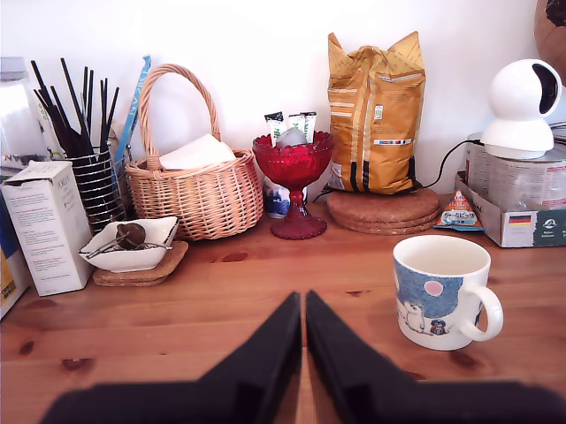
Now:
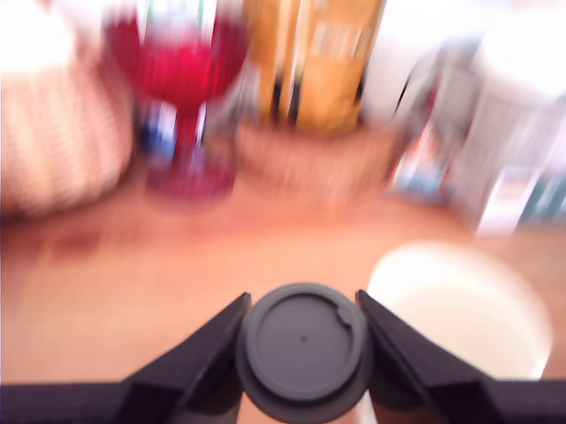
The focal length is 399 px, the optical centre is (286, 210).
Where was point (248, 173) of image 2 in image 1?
[336, 219]
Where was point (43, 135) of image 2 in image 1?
[221, 196]
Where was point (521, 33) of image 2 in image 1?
[507, 120]
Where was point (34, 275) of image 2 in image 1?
[215, 269]
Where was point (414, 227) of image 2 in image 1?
hidden
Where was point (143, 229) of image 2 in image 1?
[271, 249]
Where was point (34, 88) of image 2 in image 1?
[219, 171]
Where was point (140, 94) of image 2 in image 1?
[272, 172]
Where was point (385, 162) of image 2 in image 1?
[432, 211]
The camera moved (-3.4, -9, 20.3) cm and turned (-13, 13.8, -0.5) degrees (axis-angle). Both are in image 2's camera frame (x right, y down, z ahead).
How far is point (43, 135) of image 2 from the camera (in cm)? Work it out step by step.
In image 1: (221, 196)
Lens distortion: small
Without the rotation = (221, 196) rotated by (13, -13.8, 0.5) degrees = (112, 97)
Parallax in x = 112 - 43 = 69 px
Pixels from centre = 112 - 286 = -174 px
Depth = (focal length × move right - pixels from centre × move ahead) / parallax = (399 × (-3.4) - (-174) × 20.3) / 69 = (-1356.6 - (-3532.2)) / 69 = 2175.6 / 69 = 31.5 cm
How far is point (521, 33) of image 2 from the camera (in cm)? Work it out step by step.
In image 1: (507, 120)
Lens distortion: small
Without the rotation = (507, 120) rotated by (13, -13.8, 0.5) degrees = (407, 34)
Parallax in x = 407 - 521 = -114 px
Pixels from centre = 407 - 286 = 121 px
Depth = (focal length × move right - pixels from centre × move ahead) / parallax = (399 × (-3.4) - 121 × 20.3) / (-114) = (-1356.6 - 2456.3) / (-114) = -3812.9 / (-114) = 33.4 cm
